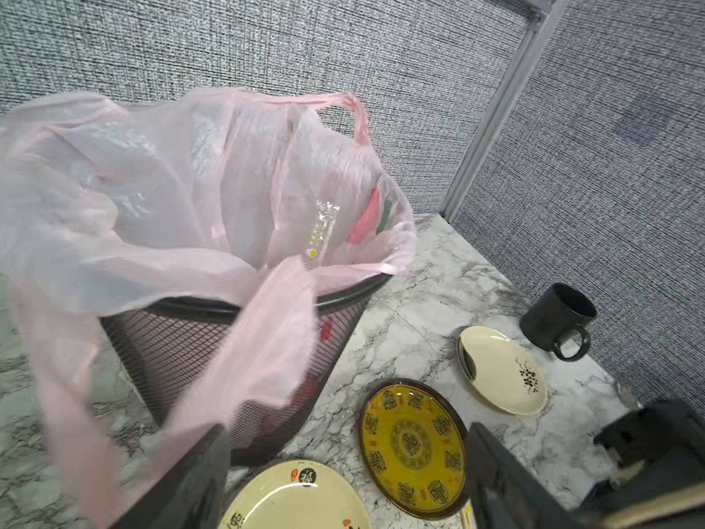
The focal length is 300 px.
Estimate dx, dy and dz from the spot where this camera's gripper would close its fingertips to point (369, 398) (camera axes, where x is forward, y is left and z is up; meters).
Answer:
(0.281, -0.024, -0.108)

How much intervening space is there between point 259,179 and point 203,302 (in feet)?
0.614

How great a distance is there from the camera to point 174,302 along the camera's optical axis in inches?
5.04

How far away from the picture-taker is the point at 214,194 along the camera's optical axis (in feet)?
0.895

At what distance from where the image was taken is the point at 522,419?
0.440 m

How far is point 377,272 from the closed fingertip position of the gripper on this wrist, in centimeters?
8.0

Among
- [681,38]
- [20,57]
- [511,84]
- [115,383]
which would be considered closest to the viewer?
[115,383]

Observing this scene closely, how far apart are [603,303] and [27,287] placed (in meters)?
0.831

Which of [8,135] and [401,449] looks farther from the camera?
[401,449]

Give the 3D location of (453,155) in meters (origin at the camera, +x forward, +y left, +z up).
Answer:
(0.788, -0.263, 0.265)

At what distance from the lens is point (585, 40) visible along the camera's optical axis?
604 mm

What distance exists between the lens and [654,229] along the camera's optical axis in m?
0.555

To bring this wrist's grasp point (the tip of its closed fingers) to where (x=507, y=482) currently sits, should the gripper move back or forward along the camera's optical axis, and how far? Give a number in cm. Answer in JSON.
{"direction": "back", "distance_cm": 2.9}

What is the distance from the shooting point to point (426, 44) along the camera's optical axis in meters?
0.570

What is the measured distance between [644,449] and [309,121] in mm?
318

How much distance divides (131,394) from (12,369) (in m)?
0.122

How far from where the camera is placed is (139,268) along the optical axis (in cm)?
11.7

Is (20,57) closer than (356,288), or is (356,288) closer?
(356,288)

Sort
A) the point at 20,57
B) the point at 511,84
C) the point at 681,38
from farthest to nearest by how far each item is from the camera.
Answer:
the point at 511,84, the point at 681,38, the point at 20,57

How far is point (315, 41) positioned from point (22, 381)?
1.855 ft

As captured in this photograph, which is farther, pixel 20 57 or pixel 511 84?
pixel 511 84

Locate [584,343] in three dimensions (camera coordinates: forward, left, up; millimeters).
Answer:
(500, -382, -122)

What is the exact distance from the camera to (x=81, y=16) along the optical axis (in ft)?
1.130

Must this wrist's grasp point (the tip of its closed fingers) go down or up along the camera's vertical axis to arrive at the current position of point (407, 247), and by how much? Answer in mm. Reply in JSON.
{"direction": "up", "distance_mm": 61}

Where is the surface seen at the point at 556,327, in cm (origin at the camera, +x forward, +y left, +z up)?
(53.2, -35.7, -10.4)

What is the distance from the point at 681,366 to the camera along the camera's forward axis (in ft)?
1.796

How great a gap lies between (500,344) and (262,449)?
16.80 inches
